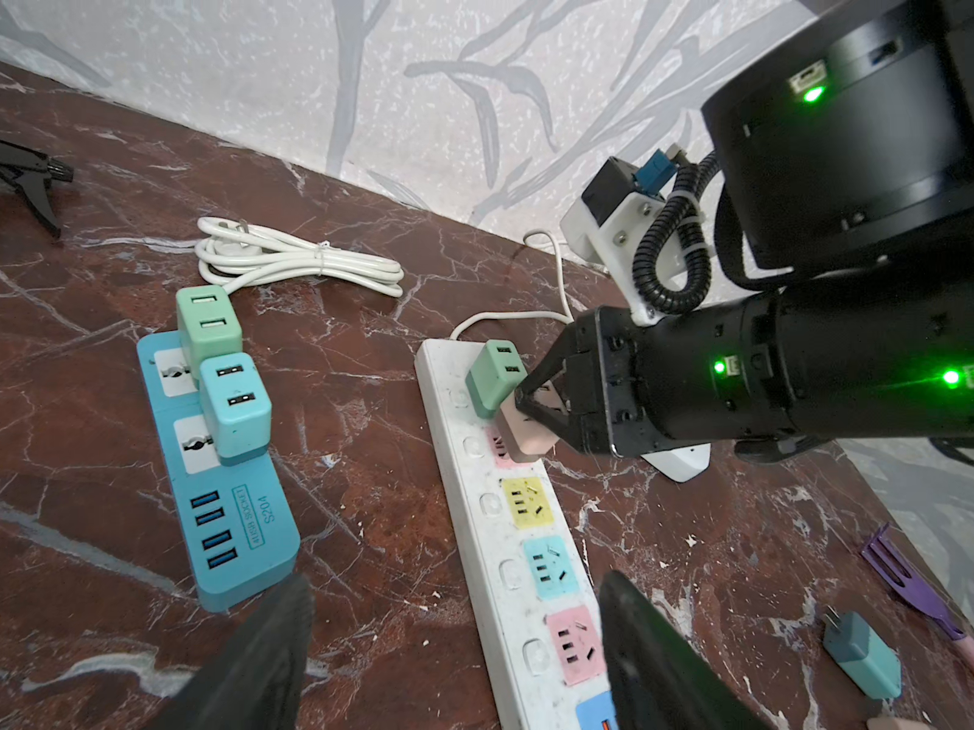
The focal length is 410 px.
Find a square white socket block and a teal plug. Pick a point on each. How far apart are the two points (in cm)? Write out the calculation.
Square white socket block: at (537, 698), depth ≈ 22.3 cm
Teal plug: at (870, 662), depth ≈ 34.0 cm
Gap in the image plane ≈ 30.6 cm
Depth gap = 34.0 - 22.3 = 11.7 cm
Straight-line distance = √(gap in the image plane² + depth gap²) = √(30.6² + 11.7²) = 32.8 cm
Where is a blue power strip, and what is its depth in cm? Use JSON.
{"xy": [241, 536], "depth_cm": 21.4}
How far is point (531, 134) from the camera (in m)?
0.537
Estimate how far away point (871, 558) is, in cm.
47.1
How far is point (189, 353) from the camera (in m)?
0.239
